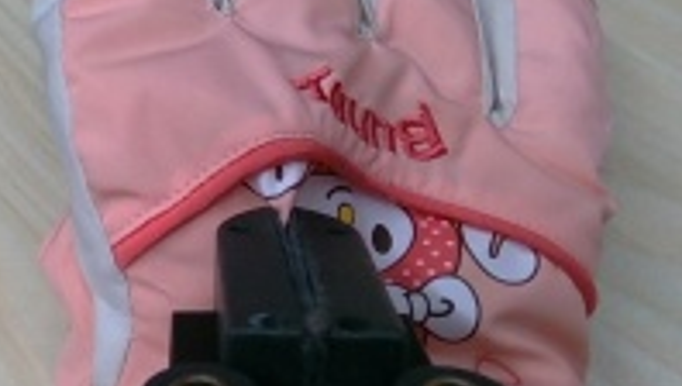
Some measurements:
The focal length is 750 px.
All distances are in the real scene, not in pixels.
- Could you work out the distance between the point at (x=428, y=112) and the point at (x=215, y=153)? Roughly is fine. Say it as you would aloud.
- thirty-nine millimetres
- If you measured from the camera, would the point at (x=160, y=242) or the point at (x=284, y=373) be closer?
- the point at (x=284, y=373)
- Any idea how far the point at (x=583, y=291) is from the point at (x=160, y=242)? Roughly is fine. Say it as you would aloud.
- sixty-four millimetres
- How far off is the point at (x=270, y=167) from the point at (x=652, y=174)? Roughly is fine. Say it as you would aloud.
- ninety-nine millimetres
